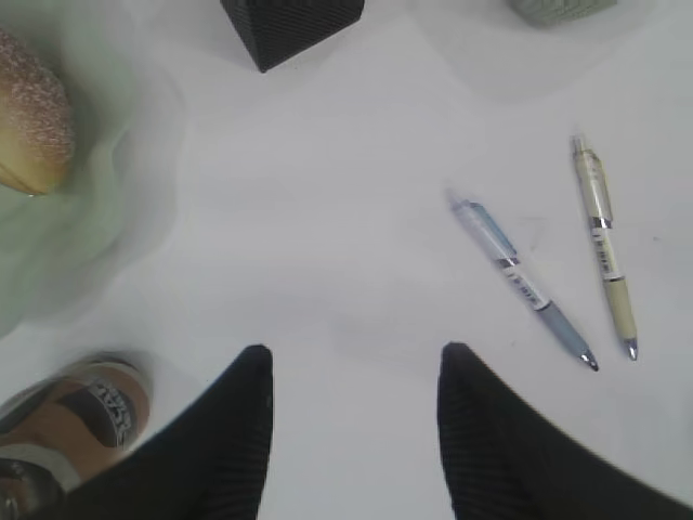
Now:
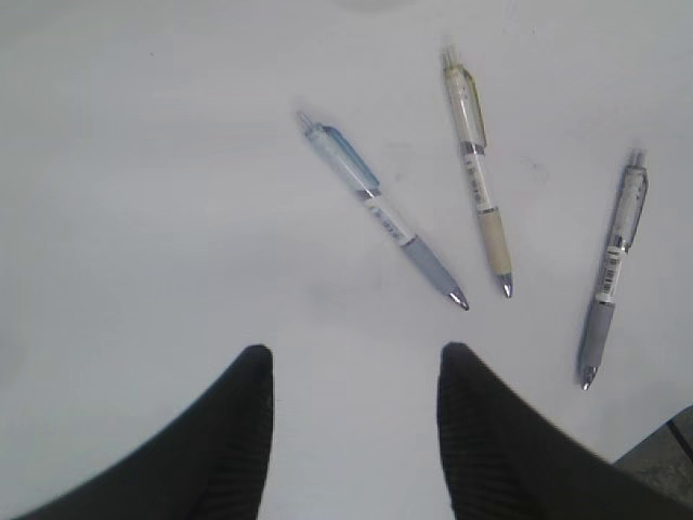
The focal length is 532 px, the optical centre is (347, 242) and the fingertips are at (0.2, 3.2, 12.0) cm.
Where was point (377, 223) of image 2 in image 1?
[514, 288]
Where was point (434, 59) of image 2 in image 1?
[565, 145]
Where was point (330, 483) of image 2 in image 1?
out of view
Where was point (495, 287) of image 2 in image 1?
[622, 350]
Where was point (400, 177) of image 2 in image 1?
[534, 247]
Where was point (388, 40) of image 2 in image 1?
[524, 129]
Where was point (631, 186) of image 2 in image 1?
out of view
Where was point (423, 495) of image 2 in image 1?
out of view
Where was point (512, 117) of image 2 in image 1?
[635, 195]
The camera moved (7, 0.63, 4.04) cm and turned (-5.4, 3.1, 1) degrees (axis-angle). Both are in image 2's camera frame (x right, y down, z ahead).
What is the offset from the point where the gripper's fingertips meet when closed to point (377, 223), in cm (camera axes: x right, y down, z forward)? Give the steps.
Same point in image 1: (514, 288)
Lens distortion: small
Corrected for the turn = (514, 288) rotated by (5.4, -3.1, -1) degrees = (483, 235)
Shift in x = 483 - 377 = 106 px
Pixels from centre = 483 - 347 = 136 px
Depth = (focal length · move right - pixels from centre · move ahead) / shift = (532 · 7 - 136 · 4.04) / 106 = (3724 - 549.44) / 106 = 3174.56 / 106 = 29.9 cm
Right of the camera = (x - centre x) · depth / focal length = (377 - 347) · 29.9 / 532 = 1.7 cm
Down from the camera = (y - centre y) · depth / focal length = (223 - 242) · 29.9 / 532 = -1.1 cm
From the fingertips = (right, down, depth) - fingertips = (1.7, -1.1, 29.9) - (0.2, 3.2, 12.0) = (1.5, -4.3, 17.9) cm
Is that point where the fingertips would close? no
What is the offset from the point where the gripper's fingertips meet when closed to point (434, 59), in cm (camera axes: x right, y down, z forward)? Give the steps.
Same point in image 1: (565, 145)
Lens distortion: small
Corrected for the turn = (565, 145) rotated by (5.4, -3.1, -1) degrees = (534, 91)
Shift in x = 534 - 434 = 100 px
Pixels from centre = 534 - 347 = 187 px
Depth = (focal length · move right - pixels from centre · move ahead) / shift = (532 · 7 - 187 · 4.04) / 100 = (3724 - 755.48) / 100 = 2968.52 / 100 = 29.7 cm
Right of the camera = (x - centre x) · depth / focal length = (434 - 347) · 29.7 / 532 = 4.9 cm
Down from the camera = (y - centre y) · depth / focal length = (59 - 242) · 29.7 / 532 = -10.2 cm
From the fingertips = (right, down, depth) - fingertips = (4.9, -10.2, 29.7) - (0.2, 3.2, 12.0) = (4.7, -13.4, 17.7) cm
Is that point where the fingertips would close? no
